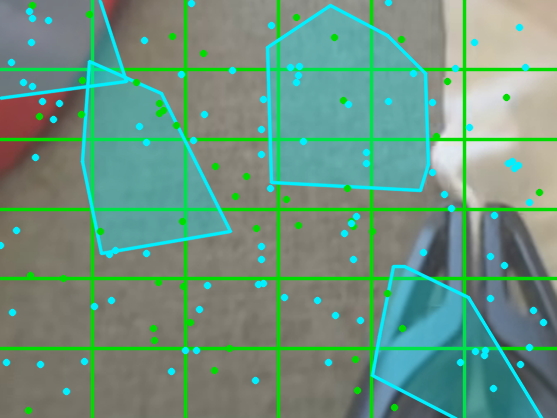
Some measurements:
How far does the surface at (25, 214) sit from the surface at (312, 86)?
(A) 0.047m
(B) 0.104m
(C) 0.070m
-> (A)
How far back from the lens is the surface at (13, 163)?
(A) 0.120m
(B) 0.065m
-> (A)
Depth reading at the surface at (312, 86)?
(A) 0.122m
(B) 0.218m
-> (A)
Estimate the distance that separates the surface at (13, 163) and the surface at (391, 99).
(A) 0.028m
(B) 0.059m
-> (B)
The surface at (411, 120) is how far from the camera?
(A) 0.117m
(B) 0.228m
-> (A)
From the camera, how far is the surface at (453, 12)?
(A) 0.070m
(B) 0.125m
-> (B)
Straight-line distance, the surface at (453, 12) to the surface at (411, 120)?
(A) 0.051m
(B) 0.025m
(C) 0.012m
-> (B)
